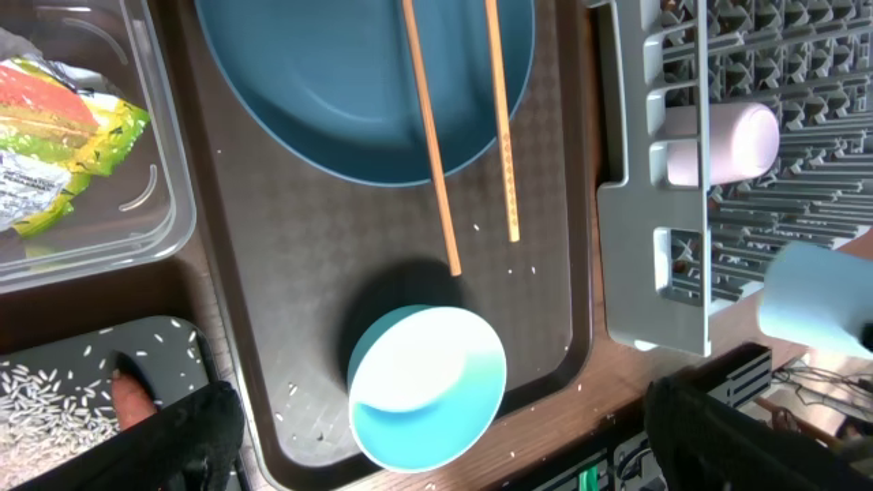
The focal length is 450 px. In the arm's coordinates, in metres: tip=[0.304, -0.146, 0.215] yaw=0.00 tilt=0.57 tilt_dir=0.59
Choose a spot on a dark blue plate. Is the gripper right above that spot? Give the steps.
Dark blue plate: pixel (310, 55)
Where the gripper would land: (278, 251)
Error right in the image ≈ 0.023 m
Error up in the image ≈ 0.124 m
Image right, in the arm's axes = (cos(yaw), sin(yaw)) = (cos(0.00), sin(0.00)) = (1.000, 0.000)
Image up, in the arm's axes = (-sin(yaw), cos(yaw)) = (0.000, 1.000)
Move = error right · image right + error up · image up = 0.023 · (1.000, 0.000) + 0.124 · (0.000, 1.000) = (0.023, 0.124) m
New position = tip + move = (0.304, -0.146) + (0.023, 0.124) = (0.327, -0.022) m
Distance to move = √(0.023² + 0.124²) = 0.126 m
Lined up (within 0.02 m)? 0.126 ≥ 0.02, so no
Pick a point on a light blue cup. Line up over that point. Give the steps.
Light blue cup: pixel (428, 356)
Where the gripper would land: (278, 251)
Error right in the image ≈ 0.108 m
Error up in the image ≈ -0.089 m
Image right, in the arm's axes = (cos(yaw), sin(yaw)) = (cos(0.00), sin(0.00)) = (1.000, 0.000)
Image up, in the arm's axes = (-sin(yaw), cos(yaw)) = (0.000, 1.000)
Move = error right · image right + error up · image up = 0.108 · (1.000, 0.000) + (-0.089) · (0.000, 1.000) = (0.108, -0.089) m
New position = tip + move = (0.304, -0.146) + (0.108, -0.089) = (0.412, -0.235) m
Distance to move = √(0.108² + (-0.089)²) = 0.140 m
Lined up to begin with (within 0.02 m)? 0.140 ≥ 0.02, so no
